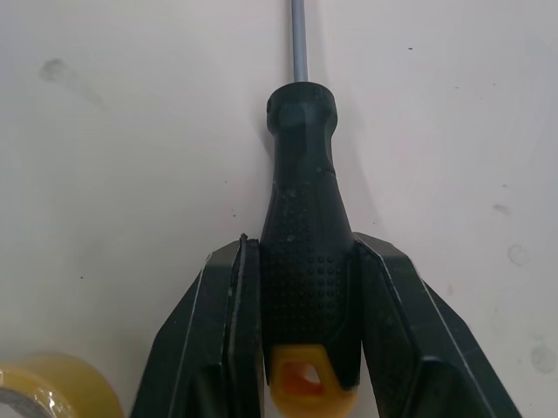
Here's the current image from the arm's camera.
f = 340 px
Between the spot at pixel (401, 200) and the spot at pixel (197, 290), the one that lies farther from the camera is the spot at pixel (401, 200).
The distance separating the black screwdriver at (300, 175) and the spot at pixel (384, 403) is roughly 2.1 in.
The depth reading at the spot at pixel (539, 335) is 3.7 in.
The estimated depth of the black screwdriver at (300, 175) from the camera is 3.4 in.
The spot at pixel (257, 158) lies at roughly 4.1 in from the camera.
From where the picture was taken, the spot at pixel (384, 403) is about 2.7 in away.
